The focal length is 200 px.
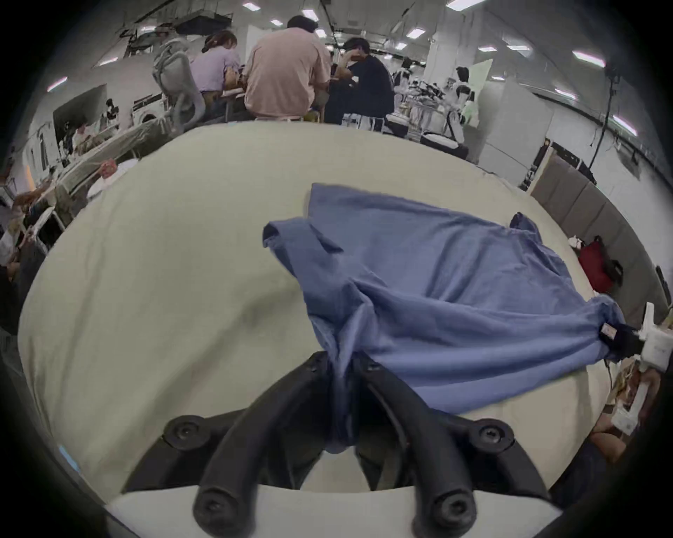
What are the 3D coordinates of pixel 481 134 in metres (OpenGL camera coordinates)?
(2.264, 2.116, -2.088)

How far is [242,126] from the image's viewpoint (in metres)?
0.66

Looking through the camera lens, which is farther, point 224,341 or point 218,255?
point 218,255

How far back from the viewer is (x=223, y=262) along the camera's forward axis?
7.81 inches

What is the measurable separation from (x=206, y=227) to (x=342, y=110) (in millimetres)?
1854

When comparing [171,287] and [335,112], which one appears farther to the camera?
[335,112]

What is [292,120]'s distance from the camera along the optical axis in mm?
1012

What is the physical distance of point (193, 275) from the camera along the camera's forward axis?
0.591ft

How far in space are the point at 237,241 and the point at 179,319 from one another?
0.11 m

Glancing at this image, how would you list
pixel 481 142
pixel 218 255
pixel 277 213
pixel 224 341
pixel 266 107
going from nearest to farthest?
pixel 224 341, pixel 218 255, pixel 277 213, pixel 266 107, pixel 481 142

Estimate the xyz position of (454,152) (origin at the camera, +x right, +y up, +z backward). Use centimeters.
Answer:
(166.9, 166.4, -218.6)

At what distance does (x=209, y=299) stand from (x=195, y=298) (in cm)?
1.7

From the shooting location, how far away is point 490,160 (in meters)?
2.18

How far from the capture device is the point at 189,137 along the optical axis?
0.57 meters

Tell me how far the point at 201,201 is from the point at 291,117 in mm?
1091

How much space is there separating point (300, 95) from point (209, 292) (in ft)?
4.10

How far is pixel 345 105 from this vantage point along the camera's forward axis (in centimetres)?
138.3

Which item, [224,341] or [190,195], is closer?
[224,341]

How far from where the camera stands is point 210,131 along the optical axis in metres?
0.61

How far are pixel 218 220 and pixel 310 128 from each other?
0.66m

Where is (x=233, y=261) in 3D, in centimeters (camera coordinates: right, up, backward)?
(-11.3, 0.9, -20.1)

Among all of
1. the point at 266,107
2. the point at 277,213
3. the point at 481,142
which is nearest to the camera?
the point at 277,213

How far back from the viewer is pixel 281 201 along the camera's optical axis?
28.7 centimetres
